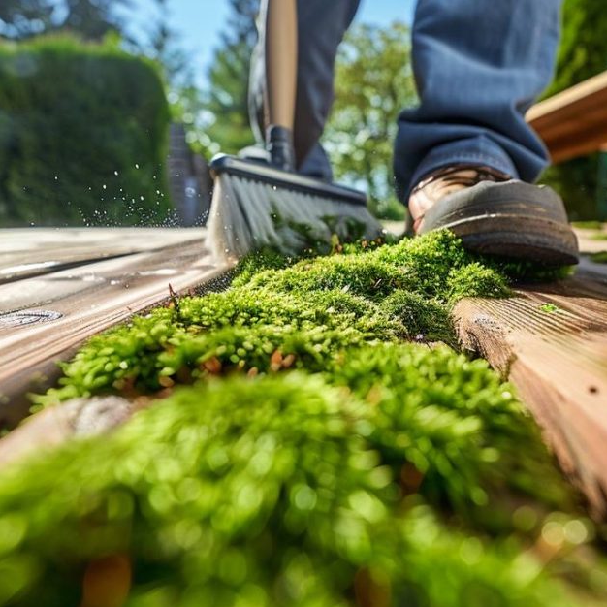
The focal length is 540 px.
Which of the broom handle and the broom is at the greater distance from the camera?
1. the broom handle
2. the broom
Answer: 1
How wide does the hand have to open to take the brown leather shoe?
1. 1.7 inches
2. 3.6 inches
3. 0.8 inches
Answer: 2
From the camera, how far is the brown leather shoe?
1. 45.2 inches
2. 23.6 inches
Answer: 2
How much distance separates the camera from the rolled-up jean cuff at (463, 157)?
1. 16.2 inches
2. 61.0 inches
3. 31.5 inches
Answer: 3
